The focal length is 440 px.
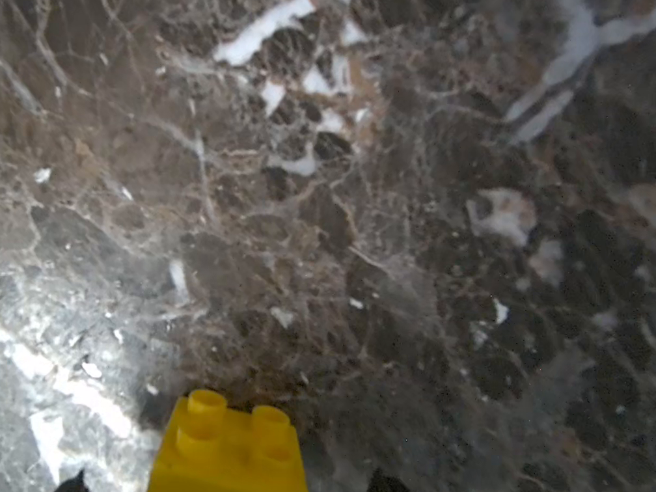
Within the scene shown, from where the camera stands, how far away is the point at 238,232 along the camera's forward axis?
110 mm

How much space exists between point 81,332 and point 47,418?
0.025 m

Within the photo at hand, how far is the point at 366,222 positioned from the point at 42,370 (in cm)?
9.3

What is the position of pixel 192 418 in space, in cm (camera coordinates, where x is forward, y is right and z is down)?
(9.1, -3.0, 3.5)

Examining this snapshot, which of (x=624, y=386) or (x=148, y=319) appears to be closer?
(x=148, y=319)

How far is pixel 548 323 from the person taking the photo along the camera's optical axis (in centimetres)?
12.6

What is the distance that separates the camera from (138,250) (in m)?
0.106

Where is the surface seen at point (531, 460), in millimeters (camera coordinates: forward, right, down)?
(128, 50, 51)

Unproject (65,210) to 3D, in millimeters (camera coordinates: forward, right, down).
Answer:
(101, -68, -9)

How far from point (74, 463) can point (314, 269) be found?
0.268ft

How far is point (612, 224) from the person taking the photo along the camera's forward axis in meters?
0.126

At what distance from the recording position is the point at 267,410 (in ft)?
0.355

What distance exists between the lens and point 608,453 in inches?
5.17

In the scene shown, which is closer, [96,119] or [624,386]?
[96,119]

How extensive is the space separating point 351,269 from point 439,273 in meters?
0.022

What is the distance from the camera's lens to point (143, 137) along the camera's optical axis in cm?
10.4

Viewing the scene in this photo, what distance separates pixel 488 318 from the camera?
12.3 centimetres

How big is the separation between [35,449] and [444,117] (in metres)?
0.134

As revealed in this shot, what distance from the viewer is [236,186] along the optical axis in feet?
0.357

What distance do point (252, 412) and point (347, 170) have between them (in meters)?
0.063
